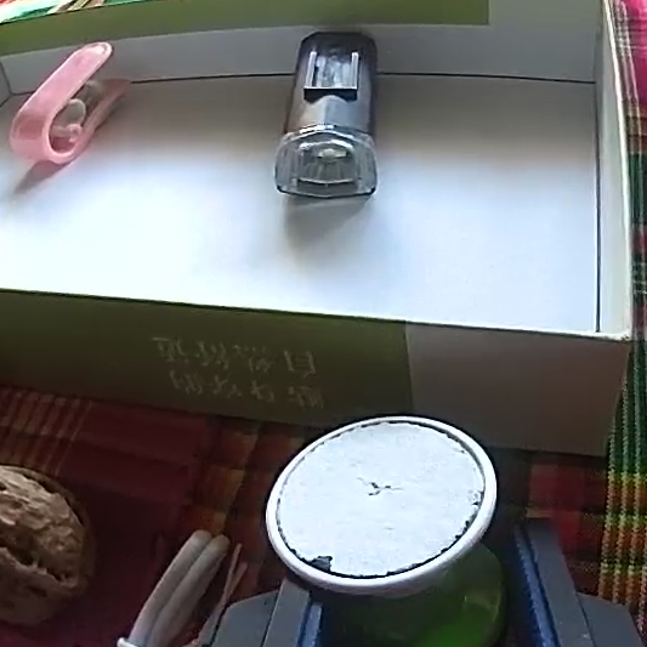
Q1. If a gradient fades the image to black at its top edge, which of the white lid or the pink clip would be dimmed more?
A1. The pink clip

Q2. Suppose the pink clip gets bumped rightward in the photo. Does that move it toward the centre?
A2. Yes

Q3. If a loop walks image rows from top to bottom, which of the white lid or the pink clip does it hit last?
A3. The white lid

Q4. To make the white lid as far from the camera as the pink clip, which way would the white lid need to move, toward the camera or away from the camera?
A4. Away from the camera

Q5. Suppose someone exchanges the positions of the white lid and the pink clip; where would the white lid sit relative to the pink clip in the photo, right or left?
A5. Left

